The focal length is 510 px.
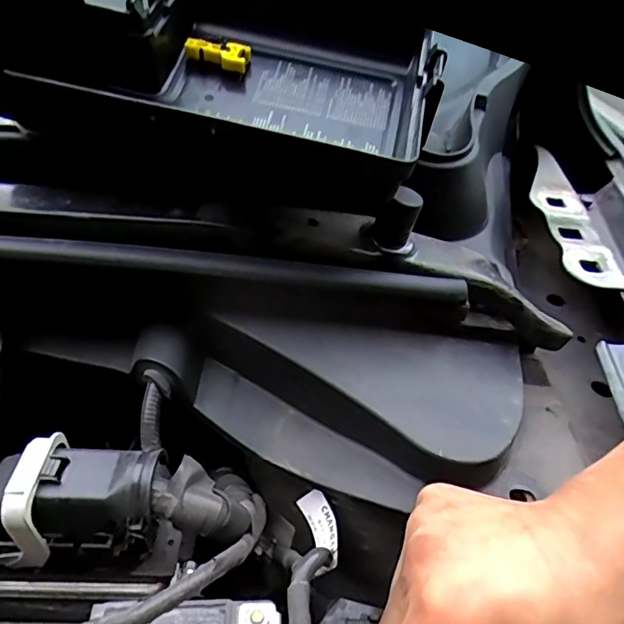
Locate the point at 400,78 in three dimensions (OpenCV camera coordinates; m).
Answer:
(0.059, -0.155, 0.337)

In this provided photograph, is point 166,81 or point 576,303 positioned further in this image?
point 576,303

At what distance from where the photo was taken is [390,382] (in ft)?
0.939

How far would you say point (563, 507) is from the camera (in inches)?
8.85

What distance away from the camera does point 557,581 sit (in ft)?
0.628

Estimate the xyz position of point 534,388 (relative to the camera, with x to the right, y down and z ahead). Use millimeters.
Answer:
(152, 52, 347)

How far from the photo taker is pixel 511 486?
28.9cm

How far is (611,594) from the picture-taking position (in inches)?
7.57

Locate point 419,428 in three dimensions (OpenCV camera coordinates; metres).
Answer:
(0.057, 0.061, 0.269)

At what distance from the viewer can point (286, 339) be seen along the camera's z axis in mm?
293

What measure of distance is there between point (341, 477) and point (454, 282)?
131 millimetres

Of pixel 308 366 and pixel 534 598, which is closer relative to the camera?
pixel 534 598

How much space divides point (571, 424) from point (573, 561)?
15.1cm

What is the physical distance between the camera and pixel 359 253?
30.1 cm

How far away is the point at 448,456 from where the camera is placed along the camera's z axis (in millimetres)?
262

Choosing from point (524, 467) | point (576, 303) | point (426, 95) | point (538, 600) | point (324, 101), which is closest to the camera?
point (538, 600)

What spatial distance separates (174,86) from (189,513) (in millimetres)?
251

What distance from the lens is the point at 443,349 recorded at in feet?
1.022

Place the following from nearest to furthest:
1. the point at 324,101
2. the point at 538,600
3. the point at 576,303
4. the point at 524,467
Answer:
the point at 538,600 < the point at 524,467 < the point at 324,101 < the point at 576,303

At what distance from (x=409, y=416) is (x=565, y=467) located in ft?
0.367

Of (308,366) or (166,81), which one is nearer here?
(308,366)

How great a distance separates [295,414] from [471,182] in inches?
8.68

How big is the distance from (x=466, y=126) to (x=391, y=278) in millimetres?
159
